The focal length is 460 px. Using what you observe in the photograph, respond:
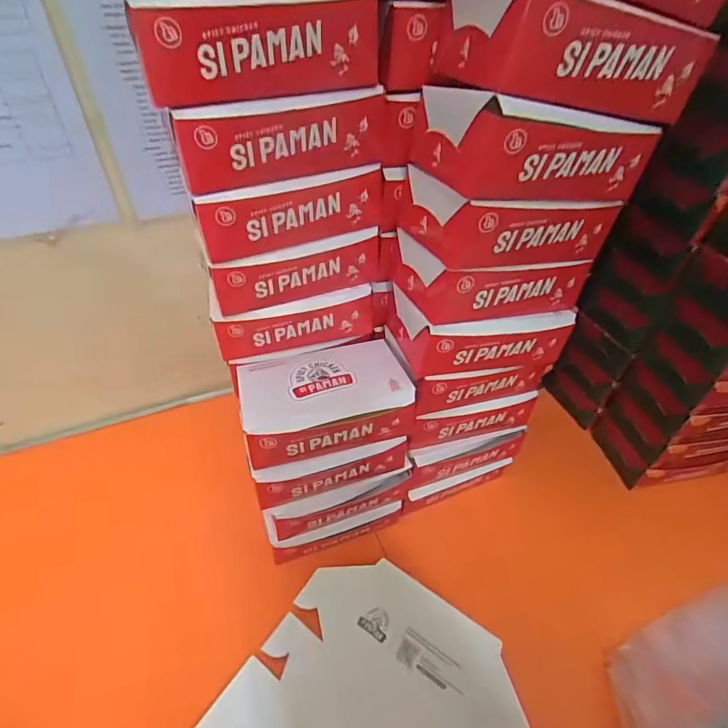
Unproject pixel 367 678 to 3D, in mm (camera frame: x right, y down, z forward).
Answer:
(4, 360, 523)

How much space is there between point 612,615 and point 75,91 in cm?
102.3

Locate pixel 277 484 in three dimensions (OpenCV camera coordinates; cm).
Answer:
(-9.4, 13.0, 49.5)

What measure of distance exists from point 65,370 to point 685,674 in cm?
93.1

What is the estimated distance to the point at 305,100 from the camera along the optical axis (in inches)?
14.31

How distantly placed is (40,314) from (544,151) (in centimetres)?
68.8

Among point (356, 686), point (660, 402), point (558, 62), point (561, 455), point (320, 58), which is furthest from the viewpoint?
point (561, 455)

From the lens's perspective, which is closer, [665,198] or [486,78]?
[486,78]

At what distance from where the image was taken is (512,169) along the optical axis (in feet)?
1.153

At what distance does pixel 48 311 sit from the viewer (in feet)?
2.182

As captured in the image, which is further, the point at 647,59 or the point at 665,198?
the point at 665,198

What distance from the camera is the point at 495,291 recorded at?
0.439m

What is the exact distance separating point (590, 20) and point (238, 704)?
68.1 cm

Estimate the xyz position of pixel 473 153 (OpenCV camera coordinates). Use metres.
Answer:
(0.082, -0.158, 0.343)

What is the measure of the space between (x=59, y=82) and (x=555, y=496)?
93.9 centimetres

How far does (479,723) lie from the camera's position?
48.3cm

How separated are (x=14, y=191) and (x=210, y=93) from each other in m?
0.356

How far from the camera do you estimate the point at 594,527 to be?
0.773 metres

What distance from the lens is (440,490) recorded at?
64.4 centimetres

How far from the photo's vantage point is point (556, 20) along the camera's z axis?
0.294m

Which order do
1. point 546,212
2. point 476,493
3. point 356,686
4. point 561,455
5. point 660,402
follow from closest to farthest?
point 546,212, point 356,686, point 660,402, point 561,455, point 476,493

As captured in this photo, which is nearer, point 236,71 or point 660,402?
point 236,71

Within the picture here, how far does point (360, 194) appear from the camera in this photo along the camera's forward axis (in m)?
0.440
